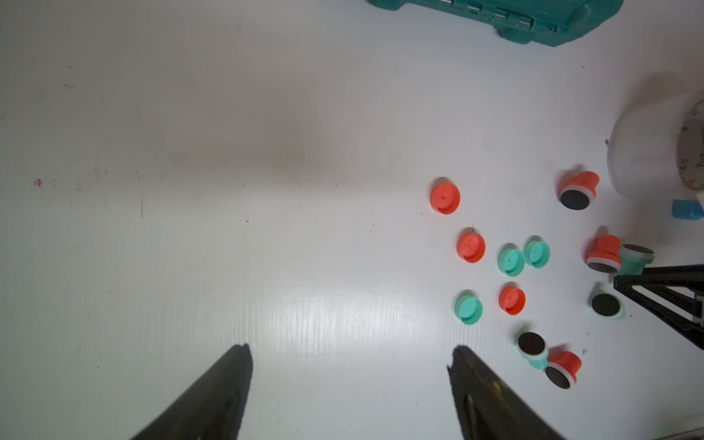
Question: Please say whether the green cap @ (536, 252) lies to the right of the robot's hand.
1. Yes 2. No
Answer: 1

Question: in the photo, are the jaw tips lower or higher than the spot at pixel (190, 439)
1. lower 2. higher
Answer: 2

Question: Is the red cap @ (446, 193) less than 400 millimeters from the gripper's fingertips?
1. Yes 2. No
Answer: 1

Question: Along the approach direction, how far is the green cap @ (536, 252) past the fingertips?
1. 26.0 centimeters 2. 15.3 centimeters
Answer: 2

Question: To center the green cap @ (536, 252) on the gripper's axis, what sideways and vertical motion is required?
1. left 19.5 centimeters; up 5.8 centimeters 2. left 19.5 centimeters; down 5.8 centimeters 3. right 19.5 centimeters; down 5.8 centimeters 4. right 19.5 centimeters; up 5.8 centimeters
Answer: 3

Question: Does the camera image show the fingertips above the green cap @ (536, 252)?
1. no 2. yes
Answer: 1

